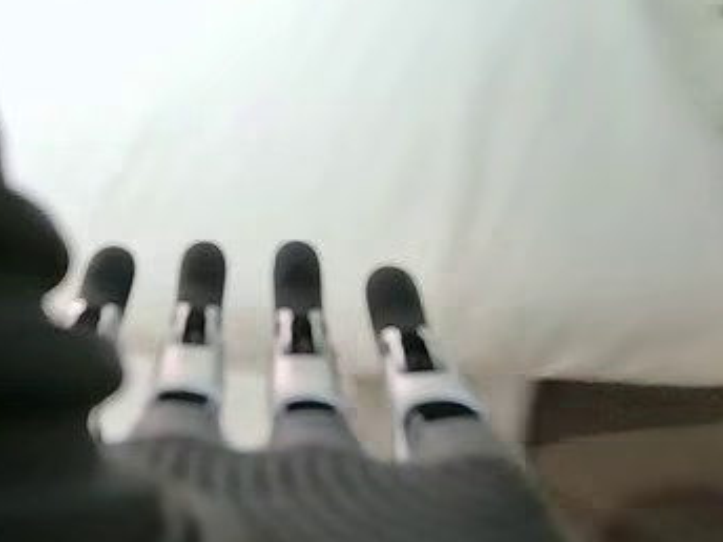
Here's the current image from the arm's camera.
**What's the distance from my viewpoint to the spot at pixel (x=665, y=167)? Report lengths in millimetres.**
Roughly 390 millimetres from the viewpoint.

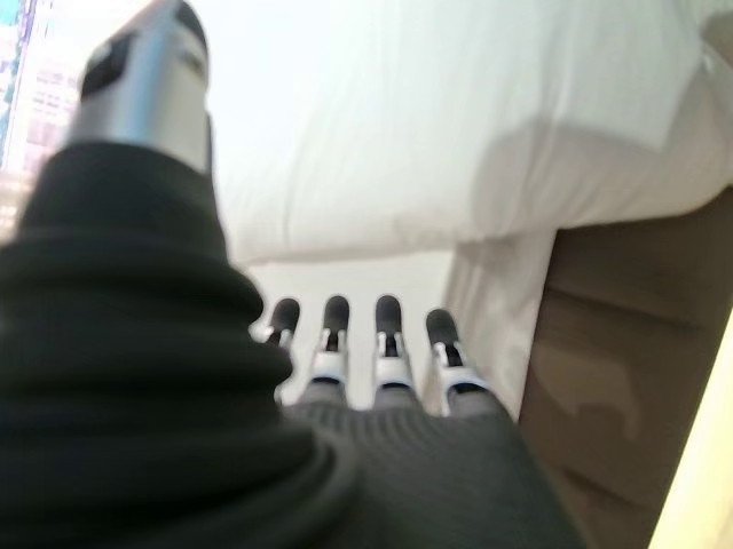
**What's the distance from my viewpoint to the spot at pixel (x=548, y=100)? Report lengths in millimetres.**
Roughly 313 millimetres from the viewpoint.

